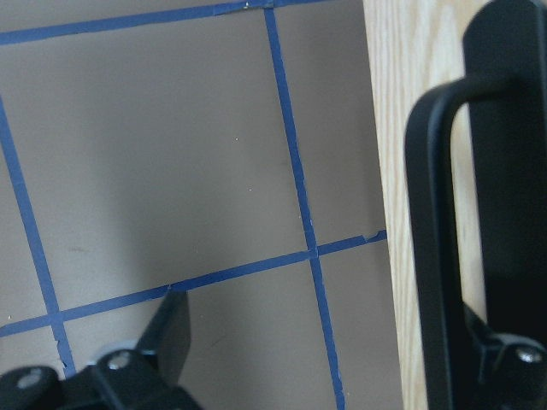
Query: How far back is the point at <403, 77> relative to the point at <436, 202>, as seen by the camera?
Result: ~89 mm
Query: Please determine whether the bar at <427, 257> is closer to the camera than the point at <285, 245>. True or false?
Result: true
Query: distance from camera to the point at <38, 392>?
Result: ~88 mm
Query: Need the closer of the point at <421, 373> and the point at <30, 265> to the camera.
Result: the point at <421, 373>
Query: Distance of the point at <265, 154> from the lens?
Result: ~372 mm
